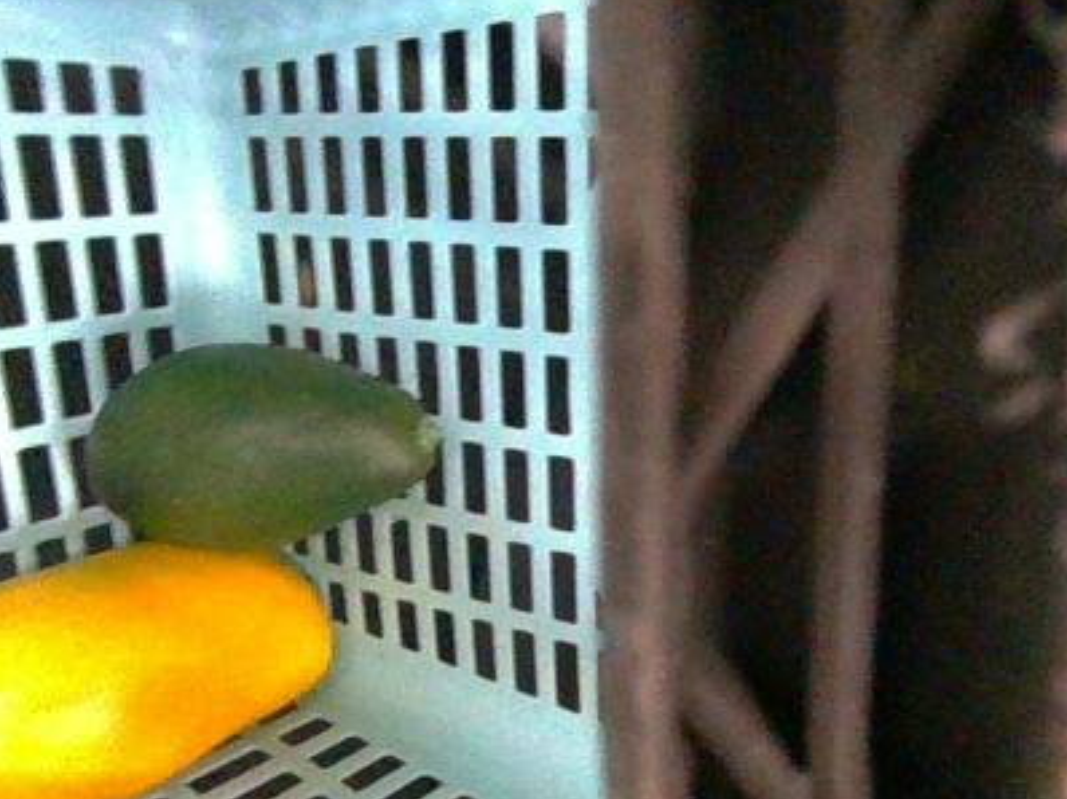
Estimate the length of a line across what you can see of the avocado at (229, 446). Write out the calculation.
Physical size: about 8.9 cm
Edge pixels: (89, 446), (438, 446)
Size in pixels = 438 - 89 = 349 px
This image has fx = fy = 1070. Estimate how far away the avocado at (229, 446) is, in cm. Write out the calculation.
Distance from the camera = focal length * physical size / size in pixels = 1070 * 8.9 / 349 = 27.3 cm
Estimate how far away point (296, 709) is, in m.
0.344
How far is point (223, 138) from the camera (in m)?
0.309
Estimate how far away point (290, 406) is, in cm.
28.0
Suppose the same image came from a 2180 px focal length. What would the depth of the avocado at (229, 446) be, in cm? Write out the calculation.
Distance from the camera = focal length * physical size / size in pixels = 2180 * 8.9 / 349 = 55.6 cm
